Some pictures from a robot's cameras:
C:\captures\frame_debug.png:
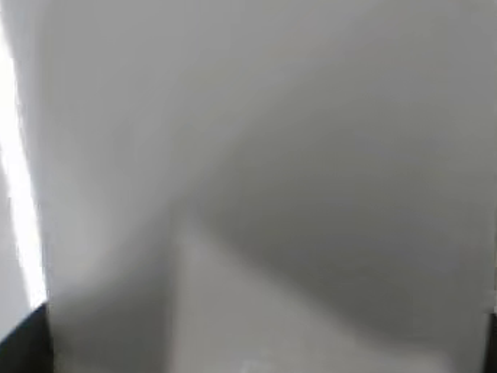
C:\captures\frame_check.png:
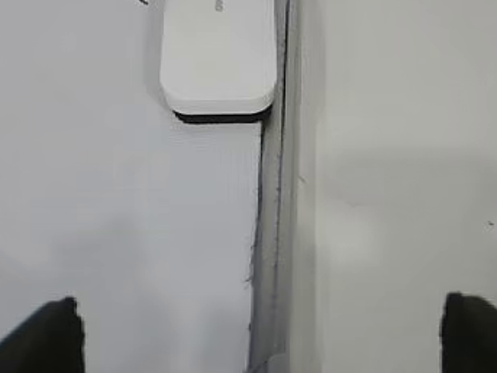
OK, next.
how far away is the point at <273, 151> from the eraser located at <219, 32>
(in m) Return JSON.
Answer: {"result_m": 0.077}
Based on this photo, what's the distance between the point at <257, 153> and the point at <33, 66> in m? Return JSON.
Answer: {"result_m": 0.142}
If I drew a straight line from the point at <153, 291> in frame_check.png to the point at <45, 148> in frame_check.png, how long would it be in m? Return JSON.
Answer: {"result_m": 0.105}
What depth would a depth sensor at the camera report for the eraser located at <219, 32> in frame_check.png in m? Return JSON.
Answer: {"result_m": 0.397}
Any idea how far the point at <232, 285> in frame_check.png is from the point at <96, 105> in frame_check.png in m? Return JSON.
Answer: {"result_m": 0.134}
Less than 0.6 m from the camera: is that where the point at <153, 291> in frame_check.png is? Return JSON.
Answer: {"result": true}
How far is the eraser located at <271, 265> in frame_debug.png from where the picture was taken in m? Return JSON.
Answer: {"result_m": 0.091}
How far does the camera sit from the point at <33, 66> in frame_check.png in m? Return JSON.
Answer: {"result_m": 0.409}
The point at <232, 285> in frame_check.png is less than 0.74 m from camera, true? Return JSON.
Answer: {"result": true}
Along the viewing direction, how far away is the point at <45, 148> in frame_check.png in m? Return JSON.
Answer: {"result_m": 0.374}
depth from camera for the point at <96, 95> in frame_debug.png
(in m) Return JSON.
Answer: {"result_m": 0.090}
